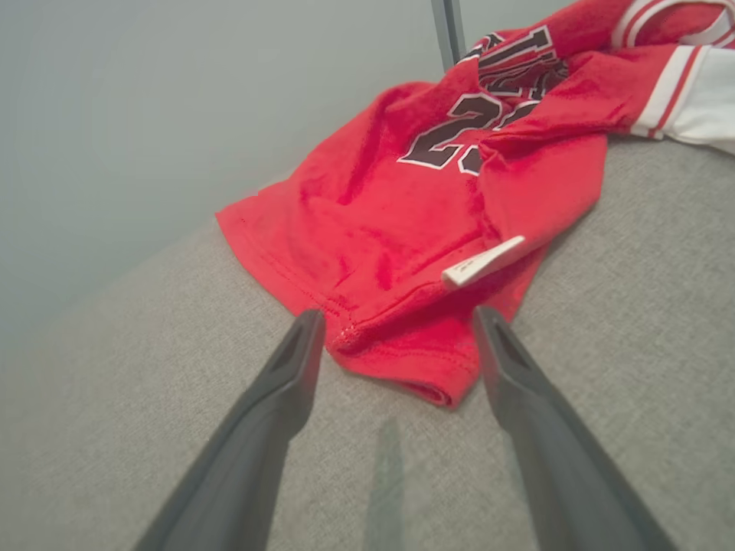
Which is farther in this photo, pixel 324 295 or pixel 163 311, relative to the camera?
pixel 163 311

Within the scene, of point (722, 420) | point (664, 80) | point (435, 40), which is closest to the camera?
point (722, 420)

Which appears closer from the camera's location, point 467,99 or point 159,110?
point 467,99

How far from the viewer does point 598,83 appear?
0.682ft

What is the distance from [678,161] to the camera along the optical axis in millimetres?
183

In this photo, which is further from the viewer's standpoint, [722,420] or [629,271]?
[629,271]

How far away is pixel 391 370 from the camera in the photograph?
14.6 cm

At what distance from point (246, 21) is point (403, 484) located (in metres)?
0.595

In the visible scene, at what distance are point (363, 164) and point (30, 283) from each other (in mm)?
548

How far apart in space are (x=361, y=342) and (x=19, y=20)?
1.765 ft

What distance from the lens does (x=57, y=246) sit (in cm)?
54.4

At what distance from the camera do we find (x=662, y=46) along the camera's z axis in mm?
200

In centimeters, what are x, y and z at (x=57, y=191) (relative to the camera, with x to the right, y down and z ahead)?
(-39.9, -10.8, 51.2)

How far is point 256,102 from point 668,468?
62.0 cm

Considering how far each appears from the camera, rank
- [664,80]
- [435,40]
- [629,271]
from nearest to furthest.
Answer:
[629,271] < [664,80] < [435,40]

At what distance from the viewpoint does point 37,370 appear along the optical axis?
26.0 cm

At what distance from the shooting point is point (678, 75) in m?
0.189

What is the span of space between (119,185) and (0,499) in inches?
17.73

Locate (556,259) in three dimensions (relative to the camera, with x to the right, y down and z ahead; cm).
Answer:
(8.6, -0.7, 16.7)

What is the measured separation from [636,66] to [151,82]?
540mm

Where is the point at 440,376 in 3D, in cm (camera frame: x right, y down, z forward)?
(2.5, 3.6, 13.3)

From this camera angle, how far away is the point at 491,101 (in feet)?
0.798

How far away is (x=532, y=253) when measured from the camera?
0.163 meters
